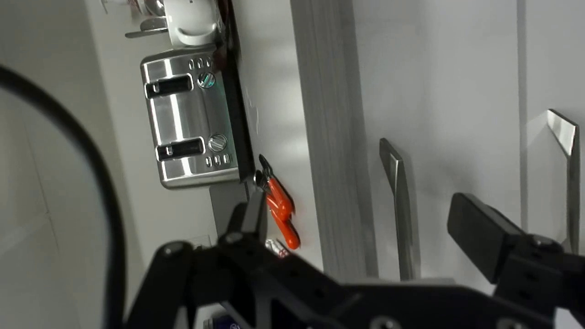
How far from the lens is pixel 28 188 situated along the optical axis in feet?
2.41

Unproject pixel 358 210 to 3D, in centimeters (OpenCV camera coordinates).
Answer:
(5.6, 3.8, 28.5)

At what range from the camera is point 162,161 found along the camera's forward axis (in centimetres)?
60.6

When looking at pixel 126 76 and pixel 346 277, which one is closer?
pixel 346 277

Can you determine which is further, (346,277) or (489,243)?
(346,277)

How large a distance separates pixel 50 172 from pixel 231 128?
488 mm

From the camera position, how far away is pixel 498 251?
125 mm

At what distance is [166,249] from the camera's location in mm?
107

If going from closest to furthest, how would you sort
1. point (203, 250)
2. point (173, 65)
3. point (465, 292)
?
point (465, 292), point (203, 250), point (173, 65)

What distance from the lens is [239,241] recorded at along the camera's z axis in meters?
0.11

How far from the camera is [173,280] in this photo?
95mm

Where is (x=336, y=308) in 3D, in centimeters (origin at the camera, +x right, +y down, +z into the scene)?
(1.0, 3.3, 7.8)

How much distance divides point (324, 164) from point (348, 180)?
26 mm

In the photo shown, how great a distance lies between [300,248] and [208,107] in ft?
1.19

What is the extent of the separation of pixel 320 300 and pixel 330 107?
200mm

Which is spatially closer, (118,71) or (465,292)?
(465,292)

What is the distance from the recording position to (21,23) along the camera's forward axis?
0.74m

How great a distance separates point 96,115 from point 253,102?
50.1 centimetres

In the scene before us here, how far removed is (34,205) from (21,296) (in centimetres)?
19.0

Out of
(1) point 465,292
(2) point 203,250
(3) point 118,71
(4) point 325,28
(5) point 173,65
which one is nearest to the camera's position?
(1) point 465,292

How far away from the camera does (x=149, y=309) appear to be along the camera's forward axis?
0.09m

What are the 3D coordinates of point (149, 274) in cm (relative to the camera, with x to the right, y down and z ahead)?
(-4.2, 3.2, 9.7)

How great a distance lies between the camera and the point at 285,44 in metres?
0.28
